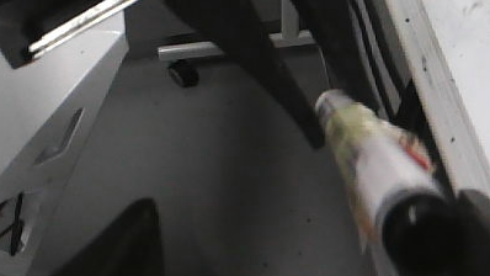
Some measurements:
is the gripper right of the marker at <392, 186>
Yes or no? no
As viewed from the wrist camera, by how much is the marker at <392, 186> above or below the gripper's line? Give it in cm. up: 1.2 cm
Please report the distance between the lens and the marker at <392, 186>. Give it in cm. 11.2 cm
